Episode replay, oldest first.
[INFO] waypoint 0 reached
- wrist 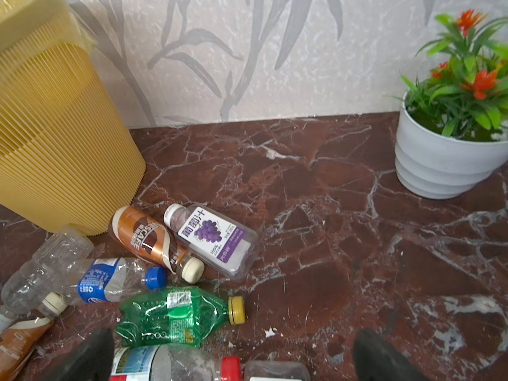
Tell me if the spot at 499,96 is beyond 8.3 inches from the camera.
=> yes
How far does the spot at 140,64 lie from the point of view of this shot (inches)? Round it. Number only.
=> 21
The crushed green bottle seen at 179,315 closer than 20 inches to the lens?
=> yes
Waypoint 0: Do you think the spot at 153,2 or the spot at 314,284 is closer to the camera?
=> spot at 314,284
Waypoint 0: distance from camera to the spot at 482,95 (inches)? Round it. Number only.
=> 11
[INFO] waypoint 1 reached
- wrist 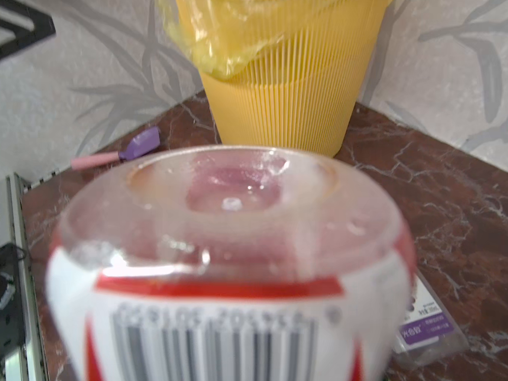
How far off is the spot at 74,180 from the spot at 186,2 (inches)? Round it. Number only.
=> 18
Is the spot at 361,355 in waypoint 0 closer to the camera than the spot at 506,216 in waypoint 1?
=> yes
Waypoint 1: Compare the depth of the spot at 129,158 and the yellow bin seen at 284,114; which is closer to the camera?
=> yellow bin seen at 284,114
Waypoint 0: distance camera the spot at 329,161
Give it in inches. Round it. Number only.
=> 18
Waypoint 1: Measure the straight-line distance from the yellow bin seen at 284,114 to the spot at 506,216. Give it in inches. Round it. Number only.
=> 14
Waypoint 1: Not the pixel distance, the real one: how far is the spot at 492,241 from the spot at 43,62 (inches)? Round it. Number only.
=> 33
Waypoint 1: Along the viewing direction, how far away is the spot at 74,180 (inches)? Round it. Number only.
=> 21
